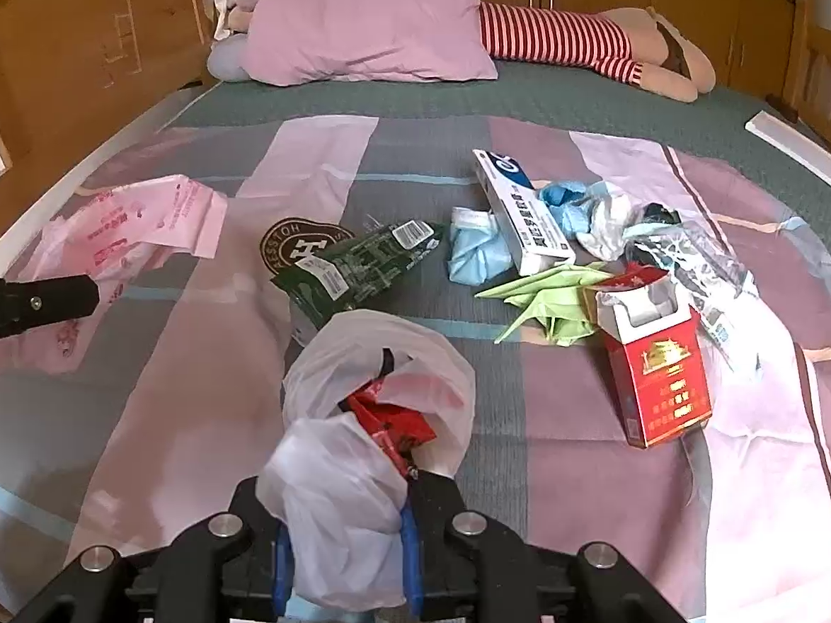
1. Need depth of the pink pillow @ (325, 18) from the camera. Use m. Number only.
0.697
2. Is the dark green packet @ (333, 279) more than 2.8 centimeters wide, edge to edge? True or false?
true
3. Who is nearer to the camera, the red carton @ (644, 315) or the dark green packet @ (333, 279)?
red carton
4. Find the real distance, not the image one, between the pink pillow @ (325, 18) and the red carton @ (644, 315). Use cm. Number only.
81.0
